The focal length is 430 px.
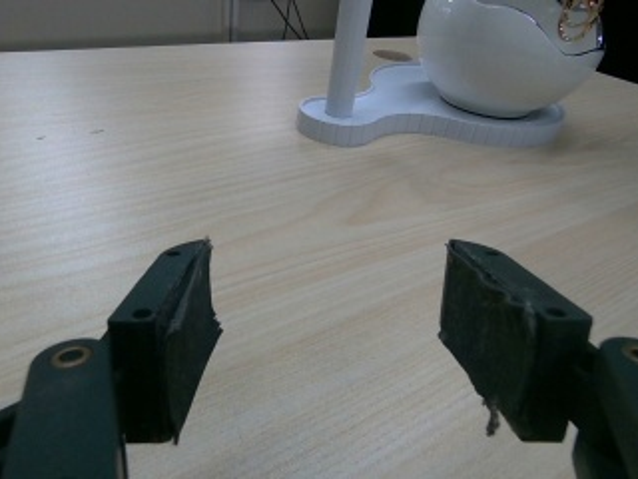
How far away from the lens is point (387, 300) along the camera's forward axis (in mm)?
185

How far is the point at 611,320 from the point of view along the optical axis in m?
0.20

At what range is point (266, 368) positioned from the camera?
14.8 cm

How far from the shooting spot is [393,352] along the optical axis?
162mm

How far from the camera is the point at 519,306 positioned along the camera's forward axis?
7.7 cm

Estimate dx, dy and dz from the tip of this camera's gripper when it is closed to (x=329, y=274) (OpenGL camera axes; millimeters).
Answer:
(2, -8, -79)

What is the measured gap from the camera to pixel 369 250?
0.21m

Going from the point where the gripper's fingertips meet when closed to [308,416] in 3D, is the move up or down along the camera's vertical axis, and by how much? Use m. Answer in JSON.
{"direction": "down", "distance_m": 0.048}

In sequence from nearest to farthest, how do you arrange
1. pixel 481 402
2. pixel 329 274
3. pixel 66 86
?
pixel 481 402, pixel 329 274, pixel 66 86

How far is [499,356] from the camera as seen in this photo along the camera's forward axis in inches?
3.29

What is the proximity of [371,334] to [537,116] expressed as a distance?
0.28 m

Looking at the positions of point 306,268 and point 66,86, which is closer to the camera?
point 306,268

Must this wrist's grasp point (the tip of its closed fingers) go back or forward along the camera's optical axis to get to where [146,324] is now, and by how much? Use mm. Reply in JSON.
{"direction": "back", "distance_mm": 48}

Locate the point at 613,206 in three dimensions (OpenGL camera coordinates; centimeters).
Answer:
(18.6, 2.1, -28.4)

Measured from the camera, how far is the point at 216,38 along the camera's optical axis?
5.300ft

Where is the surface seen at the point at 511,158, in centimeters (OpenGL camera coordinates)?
(13.9, 5.9, -32.2)

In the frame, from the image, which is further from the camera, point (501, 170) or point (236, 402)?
point (501, 170)

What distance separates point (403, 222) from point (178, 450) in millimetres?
158

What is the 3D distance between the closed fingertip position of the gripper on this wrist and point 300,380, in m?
0.05

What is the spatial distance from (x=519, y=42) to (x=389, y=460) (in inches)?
10.82

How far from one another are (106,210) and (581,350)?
202mm

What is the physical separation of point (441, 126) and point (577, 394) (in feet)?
0.95

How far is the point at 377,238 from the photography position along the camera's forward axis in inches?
8.64

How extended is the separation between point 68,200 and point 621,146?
0.41 metres

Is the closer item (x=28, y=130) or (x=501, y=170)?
(x=28, y=130)

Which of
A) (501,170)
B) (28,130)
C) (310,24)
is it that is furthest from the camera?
(310,24)

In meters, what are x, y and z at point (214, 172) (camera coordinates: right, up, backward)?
(-0.062, 0.039, -0.251)
